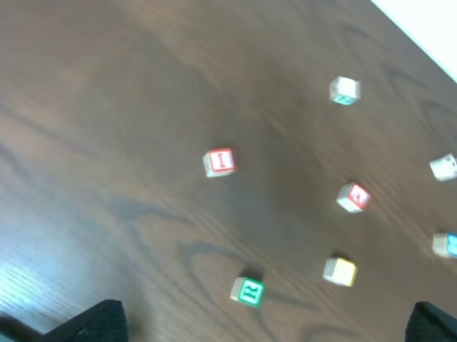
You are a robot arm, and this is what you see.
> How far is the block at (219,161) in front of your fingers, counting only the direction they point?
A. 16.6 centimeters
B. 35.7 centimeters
B
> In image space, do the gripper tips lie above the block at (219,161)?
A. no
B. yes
A
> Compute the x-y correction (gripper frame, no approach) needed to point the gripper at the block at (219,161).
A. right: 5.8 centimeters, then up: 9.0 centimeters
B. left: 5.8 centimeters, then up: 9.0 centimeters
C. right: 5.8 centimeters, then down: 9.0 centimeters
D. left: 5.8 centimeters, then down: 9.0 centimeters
D
